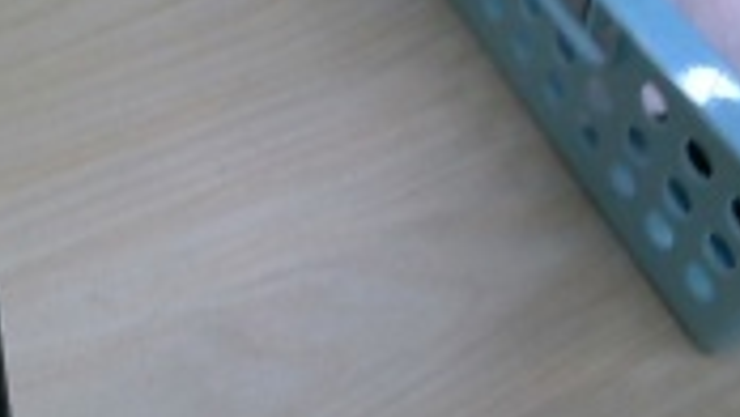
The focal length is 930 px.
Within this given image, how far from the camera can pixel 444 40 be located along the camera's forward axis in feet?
0.881

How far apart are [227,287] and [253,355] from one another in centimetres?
1.9

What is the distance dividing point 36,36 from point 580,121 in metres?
0.156

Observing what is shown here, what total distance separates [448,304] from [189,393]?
67 millimetres

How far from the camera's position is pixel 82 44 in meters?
0.268

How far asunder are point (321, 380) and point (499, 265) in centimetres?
5.4

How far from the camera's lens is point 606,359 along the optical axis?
0.223 metres

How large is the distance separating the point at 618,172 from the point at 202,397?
0.113 meters

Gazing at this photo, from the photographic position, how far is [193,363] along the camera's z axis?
0.222 meters

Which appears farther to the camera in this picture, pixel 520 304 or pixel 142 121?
pixel 142 121

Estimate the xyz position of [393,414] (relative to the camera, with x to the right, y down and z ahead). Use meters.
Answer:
(0.006, 0.049, 0.217)

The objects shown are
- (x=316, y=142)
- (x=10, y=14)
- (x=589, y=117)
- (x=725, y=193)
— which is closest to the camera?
(x=725, y=193)

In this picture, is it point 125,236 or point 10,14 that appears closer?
point 125,236

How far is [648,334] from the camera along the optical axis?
0.226 meters

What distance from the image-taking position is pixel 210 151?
9.89 inches

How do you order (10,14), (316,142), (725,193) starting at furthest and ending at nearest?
(10,14), (316,142), (725,193)

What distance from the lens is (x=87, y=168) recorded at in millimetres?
249

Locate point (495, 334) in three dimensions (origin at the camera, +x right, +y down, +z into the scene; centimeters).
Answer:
(3.1, 3.1, 22.6)

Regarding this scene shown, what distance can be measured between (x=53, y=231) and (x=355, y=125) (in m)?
0.085

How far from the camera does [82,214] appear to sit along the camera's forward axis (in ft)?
0.793

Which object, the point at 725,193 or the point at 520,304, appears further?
the point at 520,304

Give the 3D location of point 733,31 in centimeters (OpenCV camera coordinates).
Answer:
(9.3, -4.5, 23.8)

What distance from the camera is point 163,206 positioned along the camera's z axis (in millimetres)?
243
